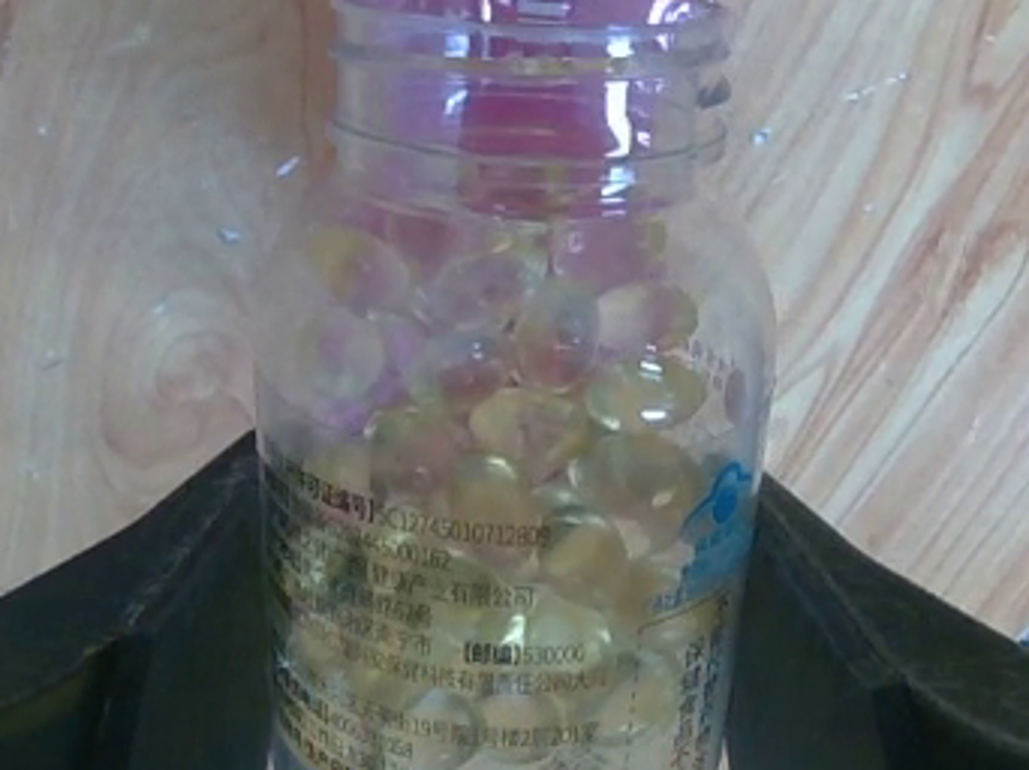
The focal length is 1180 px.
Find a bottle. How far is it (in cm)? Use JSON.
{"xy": [516, 326], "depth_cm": 10.2}
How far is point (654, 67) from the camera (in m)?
0.101
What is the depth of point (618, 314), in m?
0.103
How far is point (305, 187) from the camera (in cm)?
16.3
